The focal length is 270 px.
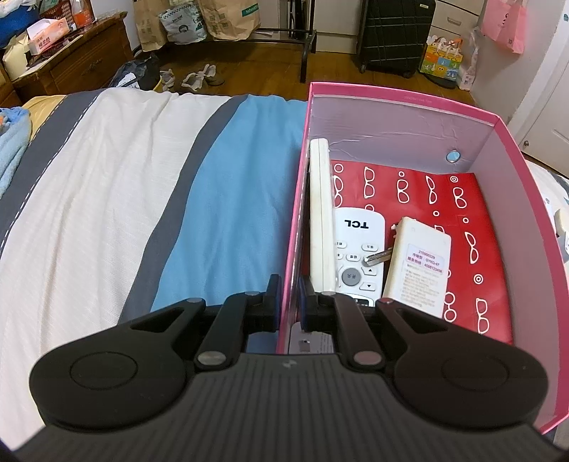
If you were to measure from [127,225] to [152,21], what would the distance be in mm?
1329

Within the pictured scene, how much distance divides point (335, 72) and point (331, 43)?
0.27 m

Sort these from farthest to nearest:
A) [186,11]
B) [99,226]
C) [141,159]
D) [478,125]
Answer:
[186,11], [141,159], [99,226], [478,125]

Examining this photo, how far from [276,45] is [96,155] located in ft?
4.67

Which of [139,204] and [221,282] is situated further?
[139,204]

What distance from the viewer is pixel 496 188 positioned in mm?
208

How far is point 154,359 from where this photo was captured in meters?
0.06

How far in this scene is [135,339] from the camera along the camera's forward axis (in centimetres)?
6.1

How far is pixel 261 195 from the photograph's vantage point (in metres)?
0.28

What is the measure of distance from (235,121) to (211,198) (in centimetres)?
12.8

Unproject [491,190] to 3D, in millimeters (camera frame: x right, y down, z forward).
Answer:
(214, -29, 217)

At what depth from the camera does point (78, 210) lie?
0.869ft

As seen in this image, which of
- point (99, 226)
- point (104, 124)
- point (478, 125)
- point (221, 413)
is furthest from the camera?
point (104, 124)

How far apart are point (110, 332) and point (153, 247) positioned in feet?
0.66

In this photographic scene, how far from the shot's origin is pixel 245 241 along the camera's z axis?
250 mm

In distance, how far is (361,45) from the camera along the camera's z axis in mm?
1097

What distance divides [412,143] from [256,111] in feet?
0.71

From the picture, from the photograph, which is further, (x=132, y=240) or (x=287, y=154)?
(x=287, y=154)

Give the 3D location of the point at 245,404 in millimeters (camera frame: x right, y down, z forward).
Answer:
(-9, 38, 45)

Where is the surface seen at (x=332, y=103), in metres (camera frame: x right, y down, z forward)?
(0.042, -0.104, 0.224)

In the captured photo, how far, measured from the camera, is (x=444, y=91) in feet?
3.94

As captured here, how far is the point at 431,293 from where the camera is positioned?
176mm

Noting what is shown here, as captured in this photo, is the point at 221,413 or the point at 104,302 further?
the point at 104,302
